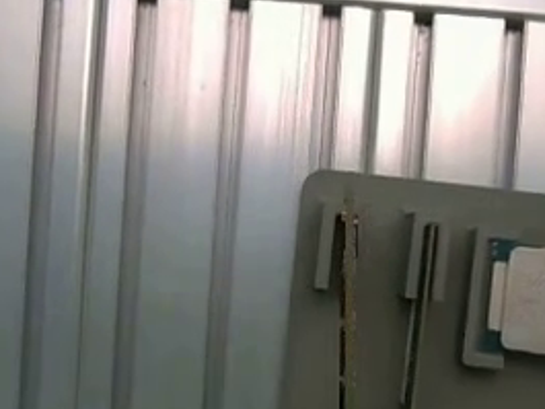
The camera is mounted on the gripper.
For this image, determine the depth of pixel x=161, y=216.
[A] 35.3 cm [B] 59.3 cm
A
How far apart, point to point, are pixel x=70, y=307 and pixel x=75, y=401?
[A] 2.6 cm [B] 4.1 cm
B
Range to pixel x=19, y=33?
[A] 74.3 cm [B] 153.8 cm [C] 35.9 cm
C
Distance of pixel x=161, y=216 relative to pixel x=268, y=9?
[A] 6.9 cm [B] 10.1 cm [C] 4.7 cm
B
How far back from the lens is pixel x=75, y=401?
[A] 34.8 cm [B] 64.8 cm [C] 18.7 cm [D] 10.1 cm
A
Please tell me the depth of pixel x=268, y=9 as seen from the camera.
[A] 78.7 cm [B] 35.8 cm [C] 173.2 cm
B
